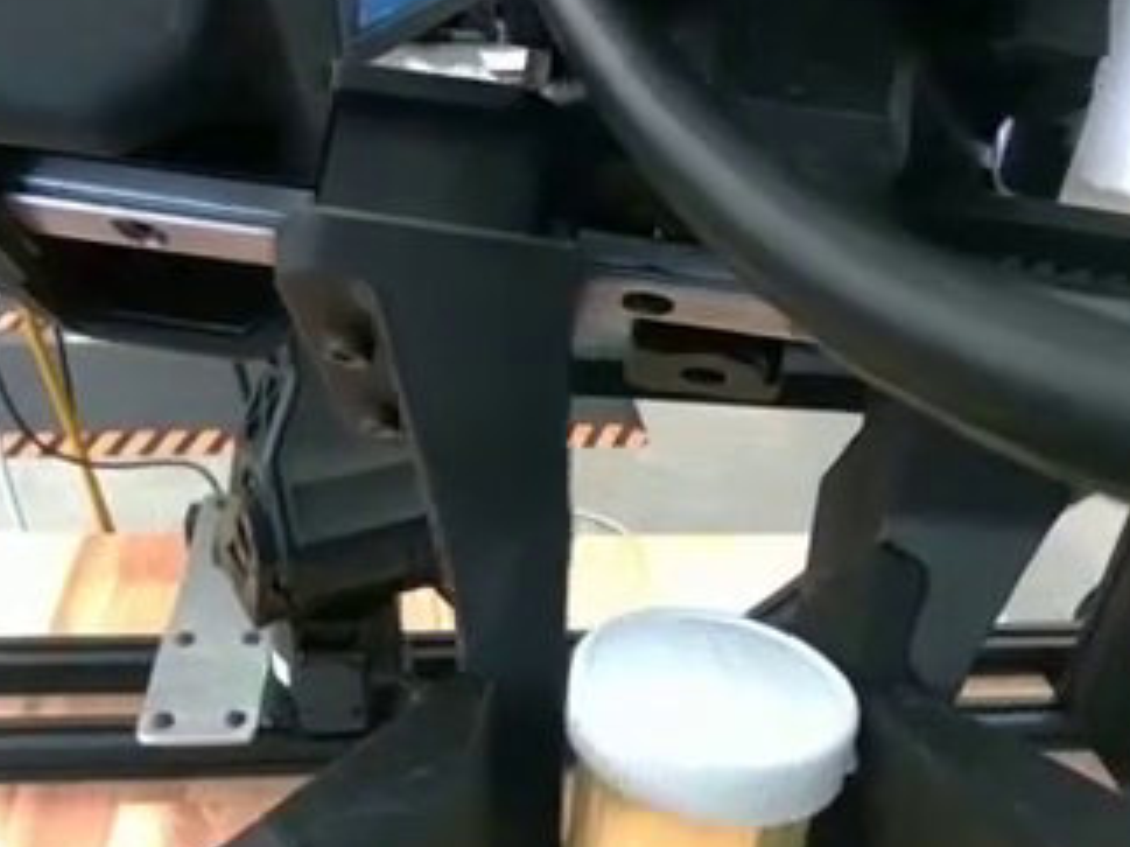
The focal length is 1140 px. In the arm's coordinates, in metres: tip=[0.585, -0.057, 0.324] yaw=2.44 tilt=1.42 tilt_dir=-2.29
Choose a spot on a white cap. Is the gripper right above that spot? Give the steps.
White cap: at (711, 708)
Spot straight below the gripper: (681, 726)
Error right in the picture ≈ 0.001 m
Error up in the picture ≈ -0.009 m
Picture right, in the arm's axes = (cos(yaw), sin(yaw)) = (cos(2.44), sin(2.44)) = (-0.764, 0.645)
Picture up, in the arm's axes = (-sin(yaw), cos(yaw)) = (-0.645, -0.764)
Move = error right * picture right + error up * picture up = 0.001 * (-0.764, 0.645) + (-0.009) * (-0.645, -0.764) = (0.005, 0.008) m
Goal = tip + move = (0.585, -0.057) + (0.005, 0.008) = (0.590, -0.049) m
Distance to move = sqrt(0.005^2 + 0.008^2) = 0.009 m
Lined up (within 0.02 m)? 0.009 < 0.02, so yes
